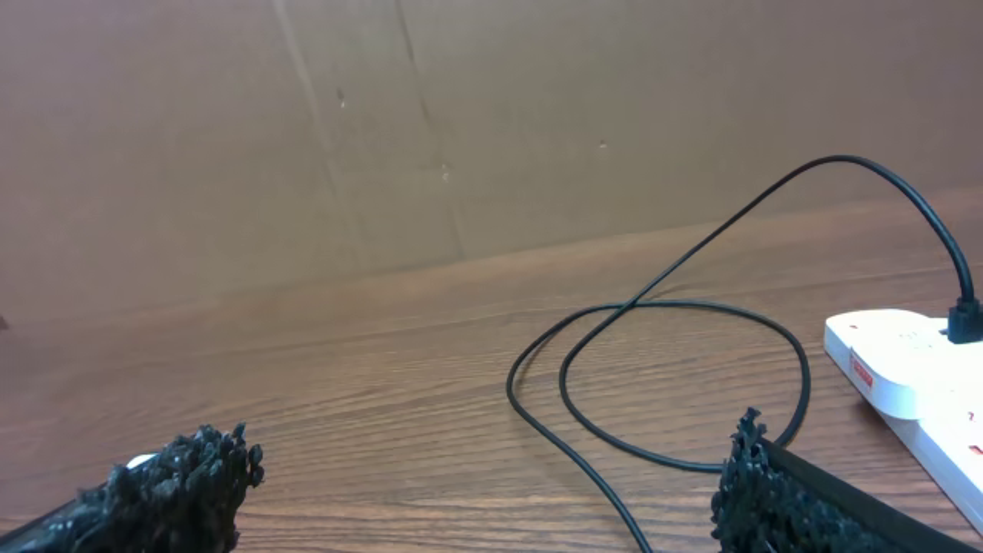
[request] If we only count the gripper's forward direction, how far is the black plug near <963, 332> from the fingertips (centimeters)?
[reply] 15.0 cm from the fingertips.
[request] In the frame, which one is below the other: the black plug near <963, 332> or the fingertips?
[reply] In the frame, the fingertips are below the black plug near <963, 332>.
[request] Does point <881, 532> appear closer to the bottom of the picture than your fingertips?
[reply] Yes.
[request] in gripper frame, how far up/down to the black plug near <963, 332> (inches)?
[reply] Move 2.5 in down.
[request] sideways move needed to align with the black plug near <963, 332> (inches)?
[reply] Probably 9.7 in to the right.
